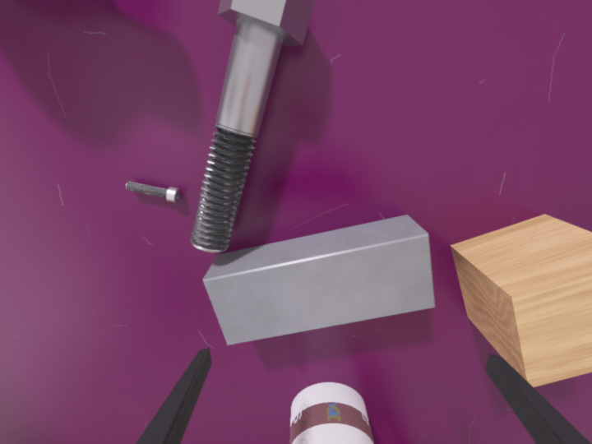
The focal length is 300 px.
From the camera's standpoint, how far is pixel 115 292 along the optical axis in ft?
0.593

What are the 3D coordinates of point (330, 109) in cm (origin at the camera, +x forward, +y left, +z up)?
(14.5, -1.7, 5.5)

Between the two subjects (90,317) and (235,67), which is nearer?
(235,67)

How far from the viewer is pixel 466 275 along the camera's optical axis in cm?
16.0

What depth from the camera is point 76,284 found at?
0.179 meters

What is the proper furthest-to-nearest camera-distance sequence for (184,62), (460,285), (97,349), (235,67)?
1. (97,349)
2. (460,285)
3. (184,62)
4. (235,67)

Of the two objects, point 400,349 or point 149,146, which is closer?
point 149,146

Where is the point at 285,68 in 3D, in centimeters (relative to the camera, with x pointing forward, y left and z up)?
(13.9, 0.5, 7.2)

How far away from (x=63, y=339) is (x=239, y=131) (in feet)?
0.606

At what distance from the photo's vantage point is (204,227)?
0.465ft

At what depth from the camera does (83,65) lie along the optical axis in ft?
0.460

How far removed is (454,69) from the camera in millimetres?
139

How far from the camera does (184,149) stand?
0.500ft

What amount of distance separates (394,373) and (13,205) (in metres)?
0.251

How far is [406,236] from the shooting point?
5.39 inches

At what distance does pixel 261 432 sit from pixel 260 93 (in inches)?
9.03

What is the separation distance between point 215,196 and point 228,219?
0.014 meters
